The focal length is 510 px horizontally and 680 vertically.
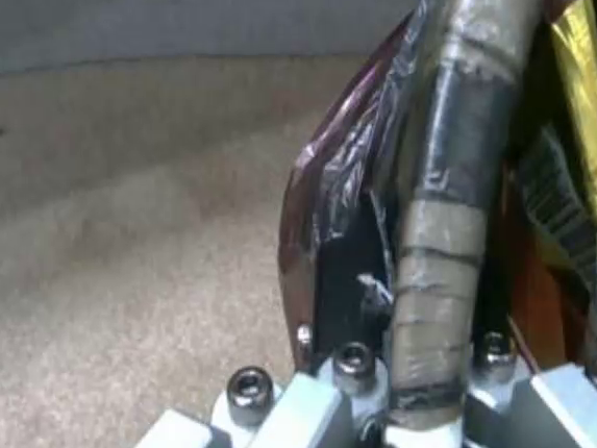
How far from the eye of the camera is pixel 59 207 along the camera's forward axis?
42.8cm

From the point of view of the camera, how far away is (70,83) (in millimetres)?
485

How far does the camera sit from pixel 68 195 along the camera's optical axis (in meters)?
0.432

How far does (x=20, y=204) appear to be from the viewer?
431mm

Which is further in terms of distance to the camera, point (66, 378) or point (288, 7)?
point (288, 7)

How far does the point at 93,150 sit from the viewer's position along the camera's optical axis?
45.1 cm

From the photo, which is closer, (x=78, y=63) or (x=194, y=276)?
(x=194, y=276)

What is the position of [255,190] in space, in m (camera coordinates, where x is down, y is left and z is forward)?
(-0.021, 0.034, 0.423)

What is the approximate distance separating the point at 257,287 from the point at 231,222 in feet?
0.164

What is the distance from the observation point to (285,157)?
441 millimetres

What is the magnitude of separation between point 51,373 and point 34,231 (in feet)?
0.324

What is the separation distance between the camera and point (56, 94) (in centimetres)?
48.0

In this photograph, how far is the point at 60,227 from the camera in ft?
1.377

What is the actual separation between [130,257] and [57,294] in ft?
0.185

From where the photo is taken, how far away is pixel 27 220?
1.392 ft

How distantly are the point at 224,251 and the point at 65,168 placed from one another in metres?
0.156

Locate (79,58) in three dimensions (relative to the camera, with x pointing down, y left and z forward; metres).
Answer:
(-0.115, 0.202, 0.482)

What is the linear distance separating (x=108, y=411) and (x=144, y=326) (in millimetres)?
50

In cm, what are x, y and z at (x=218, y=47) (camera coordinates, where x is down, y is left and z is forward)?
(-12.1, 7.3, 47.2)

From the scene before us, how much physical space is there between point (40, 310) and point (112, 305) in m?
0.054
